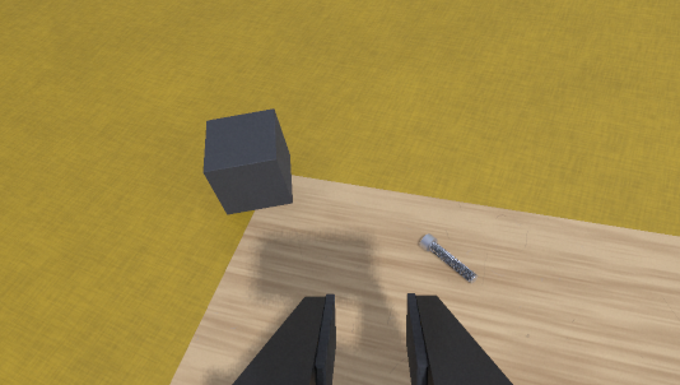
Is the separation between the cube at (x=247, y=162) and the camera under 20 inches? True or false? true
What's the spatial distance between the cube at (x=247, y=162) and the bolt at (x=447, y=258)? A rough figure will do. around 5 inches
I'd like the distance from the camera to the bolt at (x=447, y=258). A rough figure will do. around 11 inches
Taking depth into account, what's the distance between the spot at (x=111, y=363) and the spot at (x=364, y=131)? A rough figure will do. around 8 inches
What is the direct line distance between the spot at (x=591, y=380) and the spot at (x=582, y=328)? A rough figure will do. around 1 inch
Which is closer to where the photo was taken from, the spot at (x=111, y=363) or the spot at (x=364, y=131)? the spot at (x=111, y=363)
Find the distance between the spot at (x=348, y=198) and the camera. A rough figure will do. around 13 inches
Tell me the distance between the spot at (x=348, y=198) and the spot at (x=17, y=188). A rough figure will do. around 9 inches
